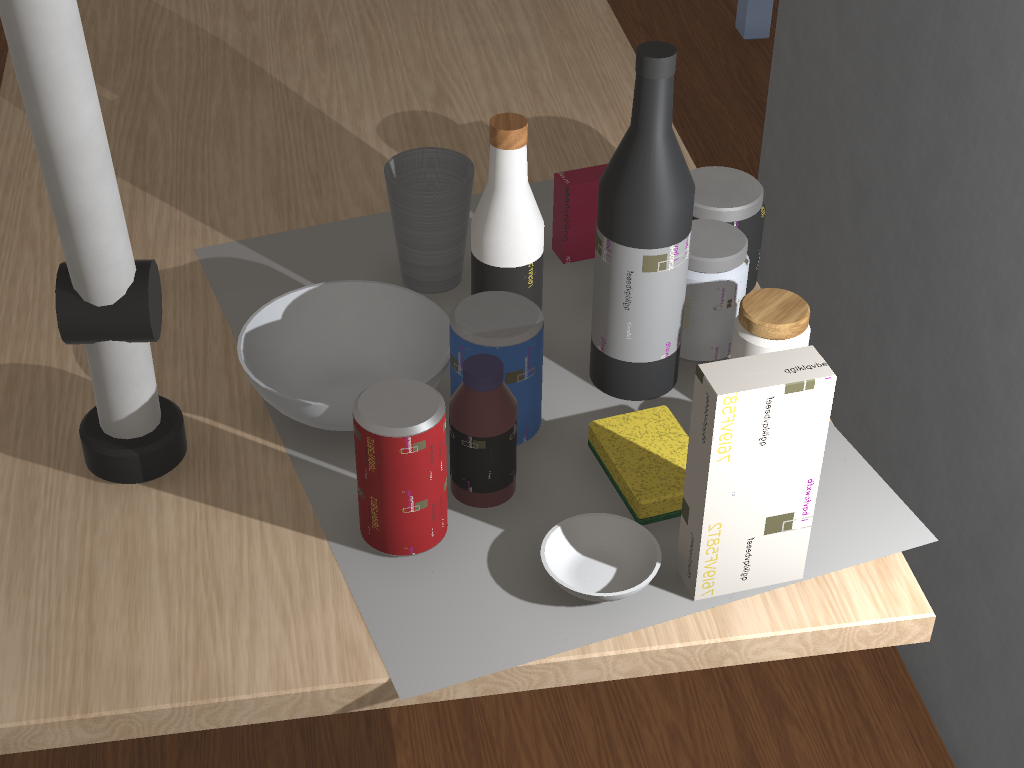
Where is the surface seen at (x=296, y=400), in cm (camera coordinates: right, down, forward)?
(-16.7, 1.3, 121.2)

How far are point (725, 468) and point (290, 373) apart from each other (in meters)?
0.430

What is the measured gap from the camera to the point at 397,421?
3.587ft

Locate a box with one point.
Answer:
(753, 470)

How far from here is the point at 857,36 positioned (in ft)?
6.745

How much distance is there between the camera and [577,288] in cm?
145.0

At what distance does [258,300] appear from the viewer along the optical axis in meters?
1.429

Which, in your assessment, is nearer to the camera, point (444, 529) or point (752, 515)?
point (752, 515)

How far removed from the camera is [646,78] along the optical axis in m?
1.165

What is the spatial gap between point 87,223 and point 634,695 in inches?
46.99

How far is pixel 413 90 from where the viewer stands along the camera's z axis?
1770 mm

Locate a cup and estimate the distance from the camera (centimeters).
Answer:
(430, 215), 137.9 centimeters

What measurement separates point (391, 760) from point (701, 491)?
1.010m

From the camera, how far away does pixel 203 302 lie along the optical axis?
142.6cm

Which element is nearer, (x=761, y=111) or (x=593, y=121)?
(x=593, y=121)

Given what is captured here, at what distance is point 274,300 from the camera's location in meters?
1.322

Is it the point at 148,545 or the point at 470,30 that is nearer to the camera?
the point at 148,545

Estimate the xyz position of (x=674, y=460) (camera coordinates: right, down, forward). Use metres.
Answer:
(0.126, 0.059, 1.215)

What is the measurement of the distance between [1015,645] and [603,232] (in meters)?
0.829
